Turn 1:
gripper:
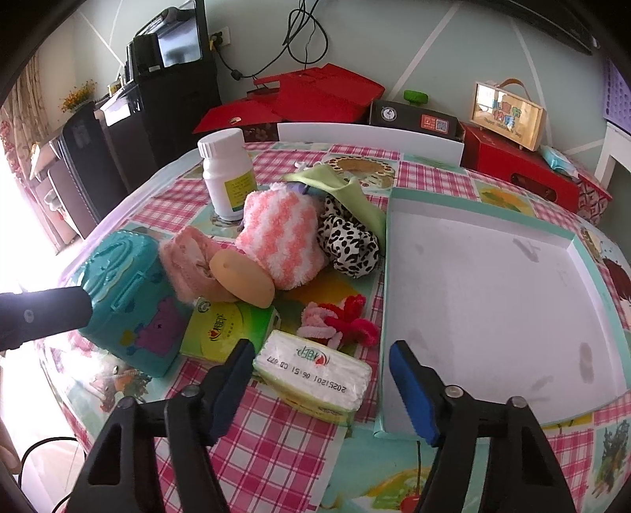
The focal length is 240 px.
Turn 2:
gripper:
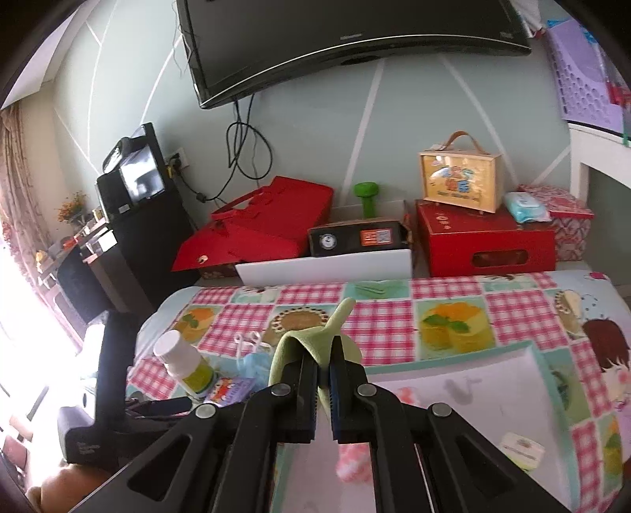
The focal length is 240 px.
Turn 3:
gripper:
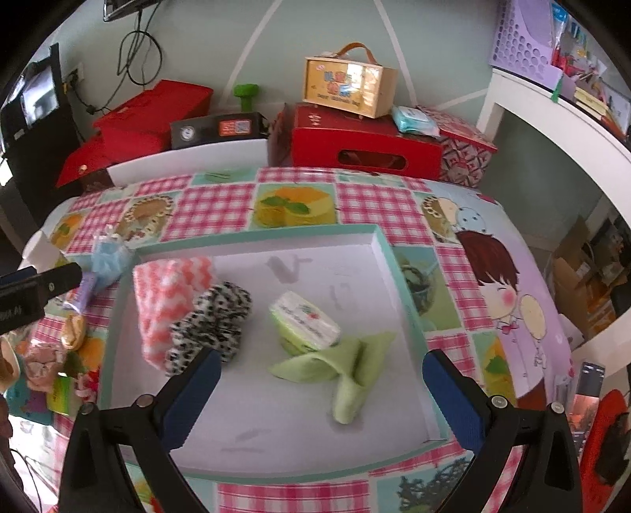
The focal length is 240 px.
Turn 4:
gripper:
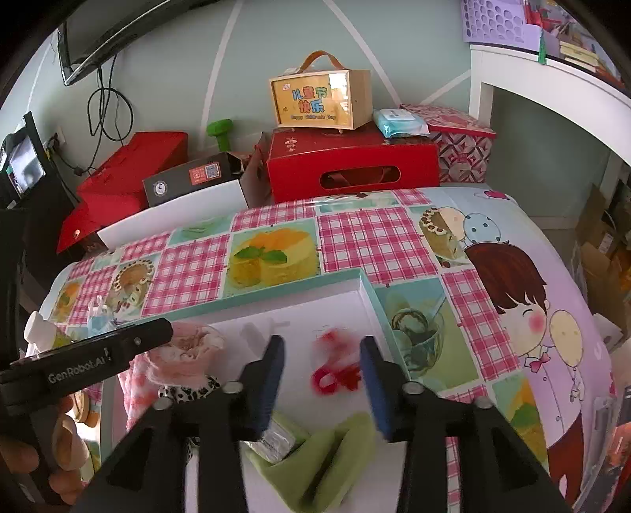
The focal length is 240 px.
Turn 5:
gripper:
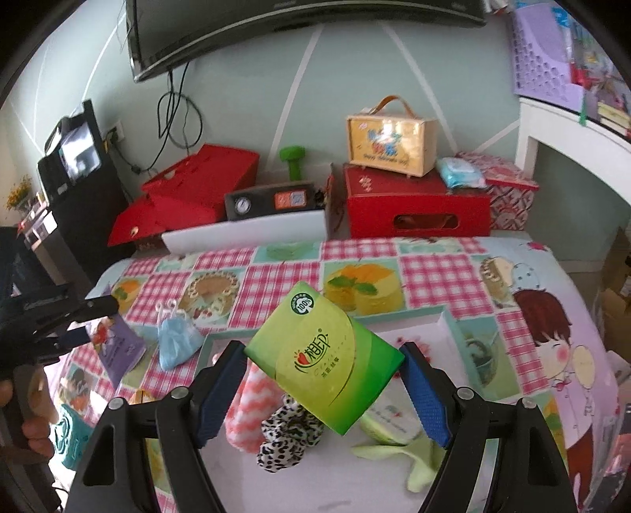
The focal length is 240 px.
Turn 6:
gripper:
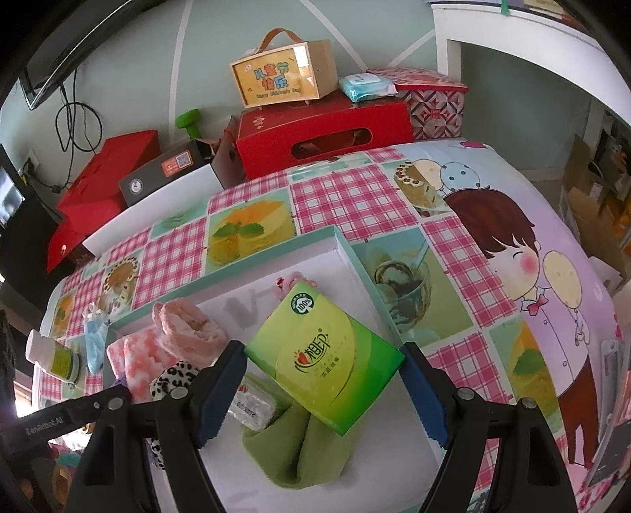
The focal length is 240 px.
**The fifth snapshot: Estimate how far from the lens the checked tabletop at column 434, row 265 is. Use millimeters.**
345 mm

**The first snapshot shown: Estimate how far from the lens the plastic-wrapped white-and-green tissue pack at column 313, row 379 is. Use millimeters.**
89 mm

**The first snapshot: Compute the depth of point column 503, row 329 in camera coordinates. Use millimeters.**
152 mm

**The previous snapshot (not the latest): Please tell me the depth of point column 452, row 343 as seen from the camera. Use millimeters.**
239 mm

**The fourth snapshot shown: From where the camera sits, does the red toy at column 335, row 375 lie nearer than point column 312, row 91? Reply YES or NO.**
YES

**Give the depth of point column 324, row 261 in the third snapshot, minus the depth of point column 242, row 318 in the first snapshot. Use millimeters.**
109 mm

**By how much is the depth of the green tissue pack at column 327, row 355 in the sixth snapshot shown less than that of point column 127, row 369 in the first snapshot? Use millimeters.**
56 mm

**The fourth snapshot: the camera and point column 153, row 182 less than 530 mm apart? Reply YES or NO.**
YES

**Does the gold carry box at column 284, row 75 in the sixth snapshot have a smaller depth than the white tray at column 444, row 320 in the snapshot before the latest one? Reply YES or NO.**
NO

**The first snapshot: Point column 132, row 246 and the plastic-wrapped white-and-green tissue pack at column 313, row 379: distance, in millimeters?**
134 mm

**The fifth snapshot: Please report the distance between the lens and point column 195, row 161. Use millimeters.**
552 mm

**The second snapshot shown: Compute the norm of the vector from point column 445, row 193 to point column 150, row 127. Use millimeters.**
990 mm

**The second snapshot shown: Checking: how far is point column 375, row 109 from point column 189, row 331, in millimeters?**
721 mm

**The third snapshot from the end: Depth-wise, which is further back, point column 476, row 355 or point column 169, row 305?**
point column 169, row 305

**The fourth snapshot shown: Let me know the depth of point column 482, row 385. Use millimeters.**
157 mm

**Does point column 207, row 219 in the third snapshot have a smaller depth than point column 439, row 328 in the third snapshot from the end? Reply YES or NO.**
NO

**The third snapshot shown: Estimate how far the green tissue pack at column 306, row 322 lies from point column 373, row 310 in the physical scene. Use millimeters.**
100 mm

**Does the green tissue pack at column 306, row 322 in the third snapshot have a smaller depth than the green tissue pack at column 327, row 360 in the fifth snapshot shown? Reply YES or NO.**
NO

